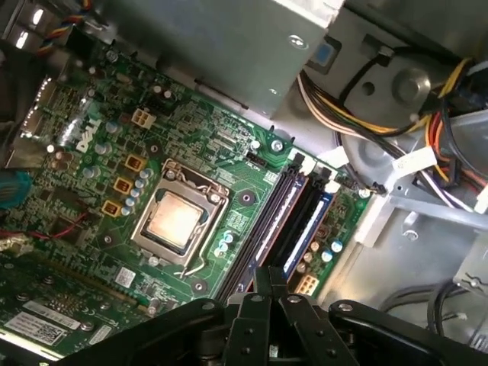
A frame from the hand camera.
**Question:** If every pixel's x were replaced by width minus x, which side would the motherboard near (163, 196) land on, right or left?
**Answer:** Right

**Question:** Is the claim 'the motherboard near (163, 196) is not on the right side of the photo' correct?
**Answer:** Yes

